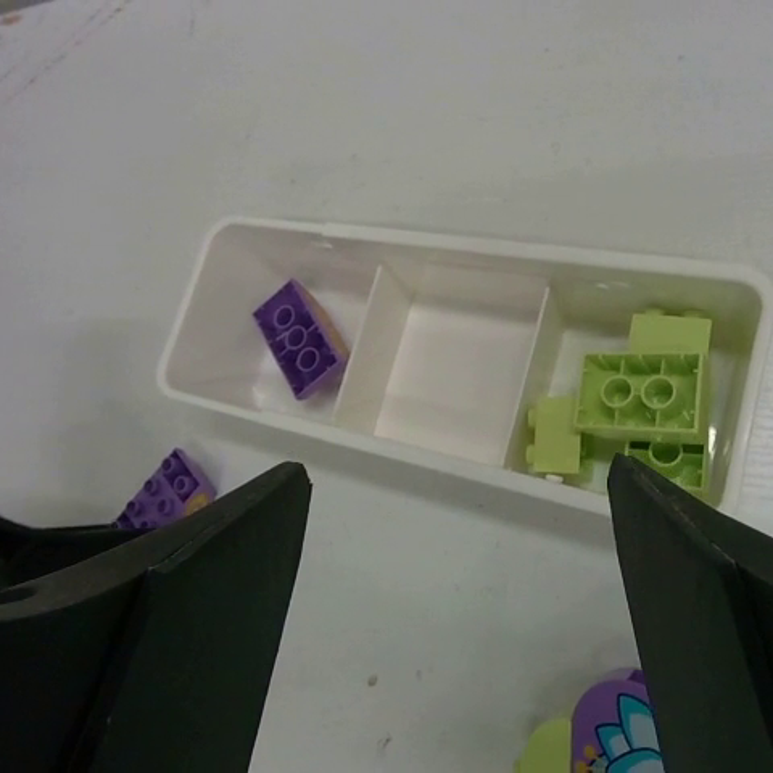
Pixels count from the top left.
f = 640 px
> Suppose the picture is reflected across a vertical line. Would the green brick at <635, 395> then sit to the left or right of the purple brick at <303, 338>?
left
> Is the x-value of the green brick at <635, 395> larger than that of the purple brick at <303, 338> in the image?
yes
